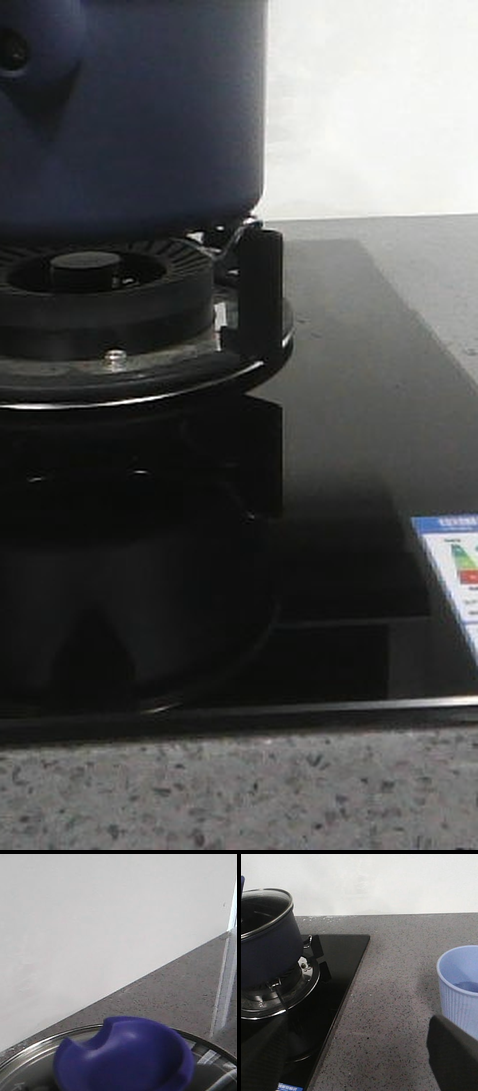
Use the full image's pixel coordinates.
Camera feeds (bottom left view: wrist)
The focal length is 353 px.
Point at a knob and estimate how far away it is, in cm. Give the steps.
Pixel: (125, 1067)
Edges: (53, 1067), (193, 1067)
Size in pixels = 193 - 53 = 140 px
Actual size ≈ 6.3 cm
Depth = focal length * actual size / size in pixels = 353 * 6.3 / 140 = 15.9 cm
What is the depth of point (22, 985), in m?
0.430
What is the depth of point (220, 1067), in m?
0.218
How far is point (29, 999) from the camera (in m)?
0.445
